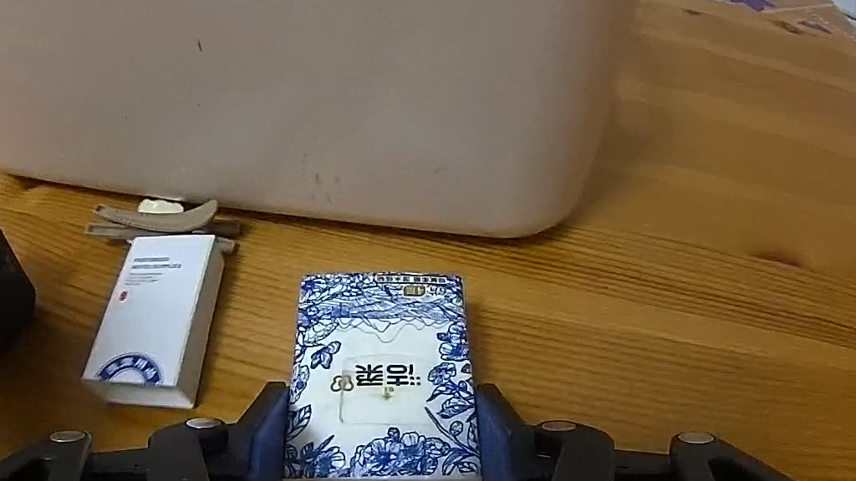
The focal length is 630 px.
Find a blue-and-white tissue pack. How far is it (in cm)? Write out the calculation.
Pixel: (382, 380)
Edges: (290, 388), (473, 390)
Size in the image = √((473 - 290)² + (390 - 388)²) = 183 px
Physical size ≈ 4.1 cm
Depth = focal length · physical size / size in the image = 630 · 4.1 / 183 = 14.1 cm
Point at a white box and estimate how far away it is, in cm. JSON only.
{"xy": [160, 321], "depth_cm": 18.2}
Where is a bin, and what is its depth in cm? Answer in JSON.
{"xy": [269, 45], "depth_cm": 16.2}
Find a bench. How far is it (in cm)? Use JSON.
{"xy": [721, 213], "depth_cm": 23.4}
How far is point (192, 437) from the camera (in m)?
0.092
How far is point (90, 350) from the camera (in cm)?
19.3
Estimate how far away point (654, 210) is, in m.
0.235
